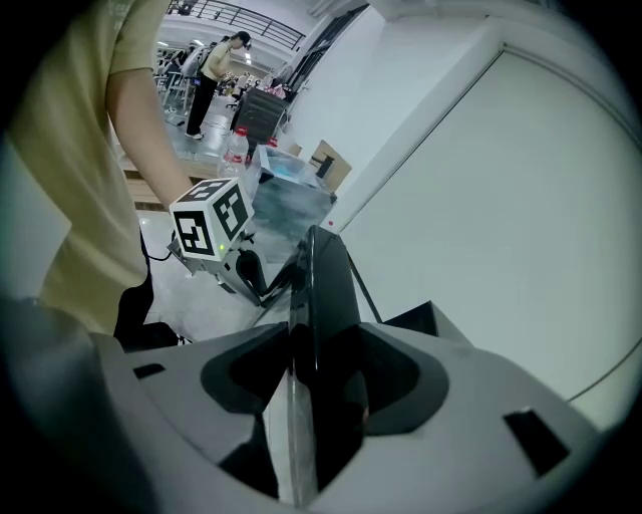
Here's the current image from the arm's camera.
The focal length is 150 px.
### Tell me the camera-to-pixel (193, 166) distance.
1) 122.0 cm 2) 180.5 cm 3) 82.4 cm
1) 122.0 cm

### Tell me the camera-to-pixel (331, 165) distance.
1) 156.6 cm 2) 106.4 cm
2) 106.4 cm

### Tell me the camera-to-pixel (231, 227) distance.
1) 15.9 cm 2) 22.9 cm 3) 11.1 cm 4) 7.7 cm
1) 15.9 cm

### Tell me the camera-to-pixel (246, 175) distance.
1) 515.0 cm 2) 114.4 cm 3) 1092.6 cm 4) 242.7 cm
2) 114.4 cm

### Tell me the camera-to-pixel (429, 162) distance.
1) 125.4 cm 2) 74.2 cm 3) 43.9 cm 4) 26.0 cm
2) 74.2 cm

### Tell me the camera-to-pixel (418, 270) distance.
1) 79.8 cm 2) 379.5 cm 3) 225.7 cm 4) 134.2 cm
1) 79.8 cm

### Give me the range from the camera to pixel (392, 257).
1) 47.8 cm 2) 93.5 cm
2) 93.5 cm

